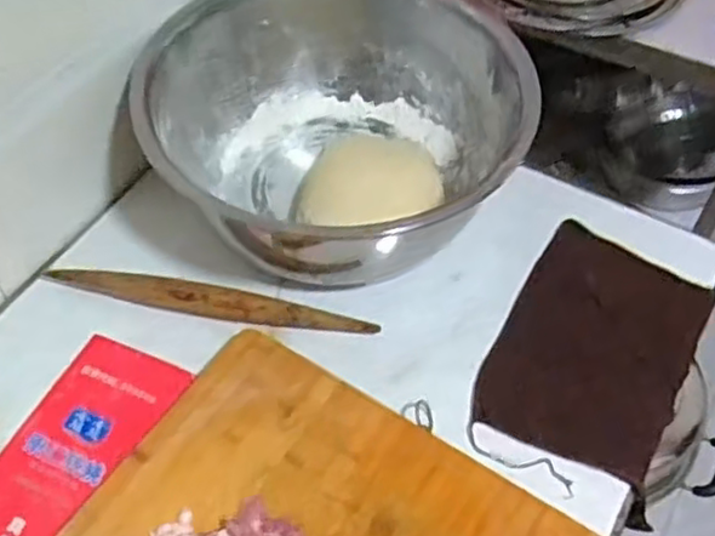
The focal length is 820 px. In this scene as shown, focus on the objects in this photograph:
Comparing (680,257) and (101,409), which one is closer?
(101,409)

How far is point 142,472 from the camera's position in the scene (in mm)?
669

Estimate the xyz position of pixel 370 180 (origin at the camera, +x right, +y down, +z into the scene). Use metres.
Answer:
(0.013, -0.093, 0.868)

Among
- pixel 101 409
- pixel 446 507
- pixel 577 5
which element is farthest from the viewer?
pixel 577 5

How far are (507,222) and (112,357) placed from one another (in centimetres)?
44.8

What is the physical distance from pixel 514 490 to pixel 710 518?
95.0cm

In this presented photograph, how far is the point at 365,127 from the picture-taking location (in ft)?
3.279

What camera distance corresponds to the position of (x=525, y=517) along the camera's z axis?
0.669 metres

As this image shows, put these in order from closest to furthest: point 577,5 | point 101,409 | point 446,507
1. point 446,507
2. point 101,409
3. point 577,5

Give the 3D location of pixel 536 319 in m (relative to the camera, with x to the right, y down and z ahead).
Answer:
(0.177, 0.051, 0.812)

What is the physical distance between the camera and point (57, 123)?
0.833 m

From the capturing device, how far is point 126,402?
0.745m

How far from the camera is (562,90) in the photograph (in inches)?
59.34

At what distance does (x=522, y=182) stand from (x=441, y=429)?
1.137 feet

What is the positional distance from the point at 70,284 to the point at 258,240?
0.201 m

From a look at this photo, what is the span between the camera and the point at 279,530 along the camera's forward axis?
0.643 meters

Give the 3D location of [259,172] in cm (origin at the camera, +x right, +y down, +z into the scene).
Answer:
(-11.3, -11.0, 94.6)

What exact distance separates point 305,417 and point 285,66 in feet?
1.525

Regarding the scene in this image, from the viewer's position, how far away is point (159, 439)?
2.258 ft

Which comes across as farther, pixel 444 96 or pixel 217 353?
pixel 444 96

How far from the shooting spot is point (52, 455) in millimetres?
708

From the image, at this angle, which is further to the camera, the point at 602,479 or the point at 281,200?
the point at 281,200

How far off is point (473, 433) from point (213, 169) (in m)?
0.422
